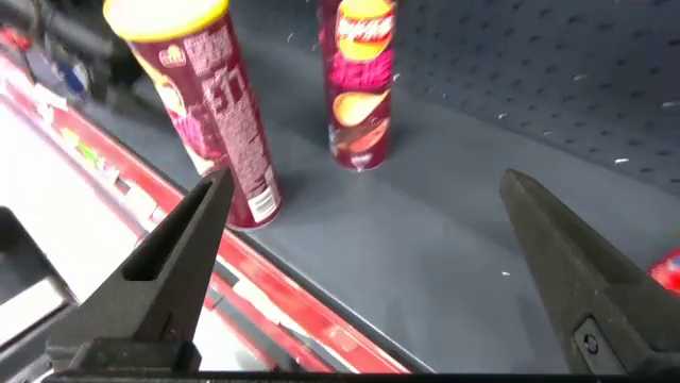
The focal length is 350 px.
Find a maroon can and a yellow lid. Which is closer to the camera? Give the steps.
Maroon can: pixel (357, 20), depth ≈ 24.9 cm
Yellow lid: pixel (145, 20), depth ≈ 17.8 cm
Depths: 17.8 < 24.9
Answer: yellow lid
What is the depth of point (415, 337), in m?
0.268
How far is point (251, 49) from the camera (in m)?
0.563
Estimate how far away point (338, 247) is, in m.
0.322
